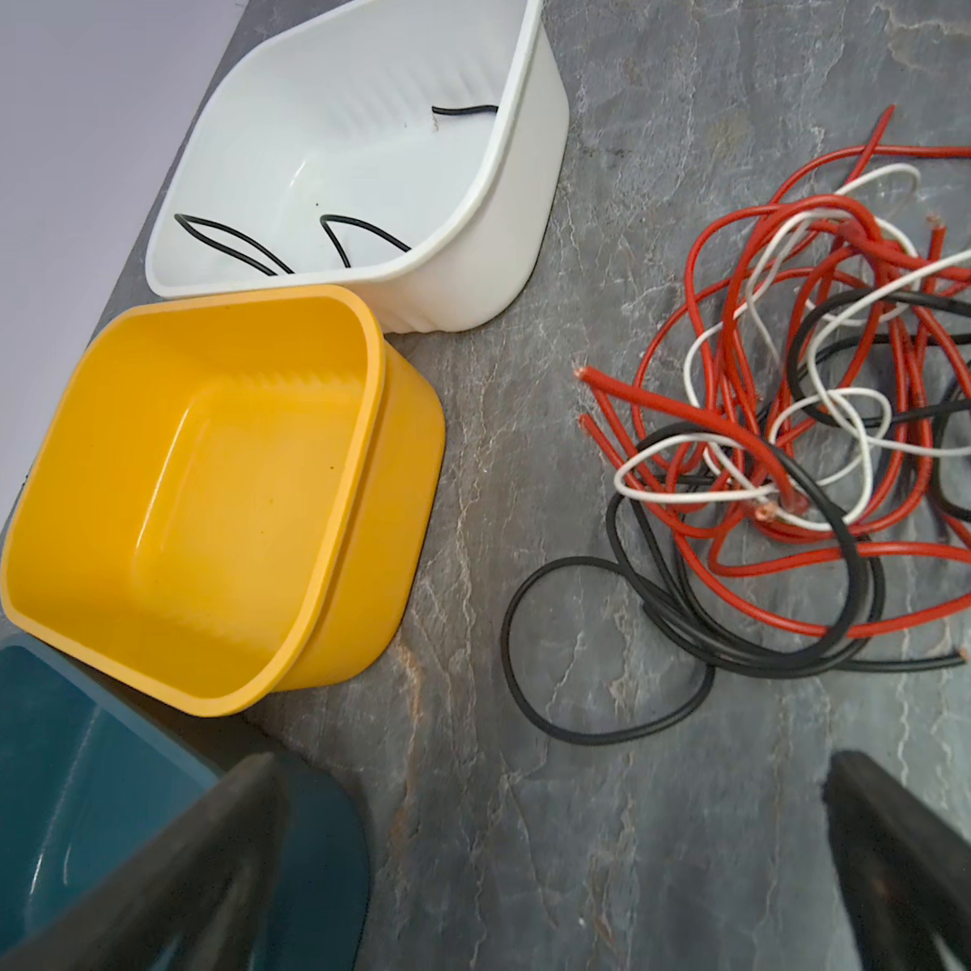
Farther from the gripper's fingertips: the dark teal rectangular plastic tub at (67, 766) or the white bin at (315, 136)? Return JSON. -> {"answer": "white bin"}
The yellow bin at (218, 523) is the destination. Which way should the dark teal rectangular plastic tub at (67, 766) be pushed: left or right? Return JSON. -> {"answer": "right"}
